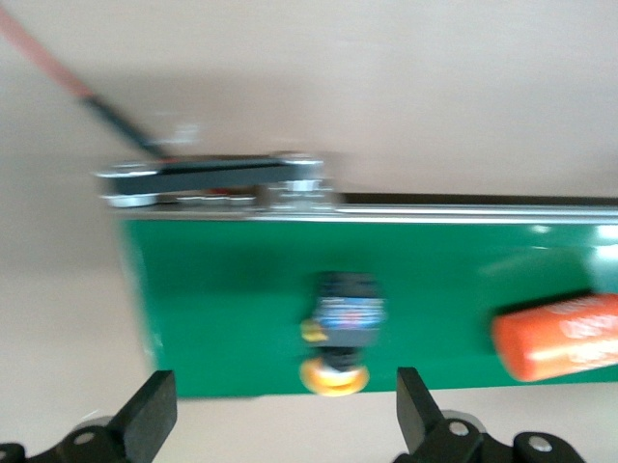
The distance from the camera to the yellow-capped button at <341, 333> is 0.232 m.
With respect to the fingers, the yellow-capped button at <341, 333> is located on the right.
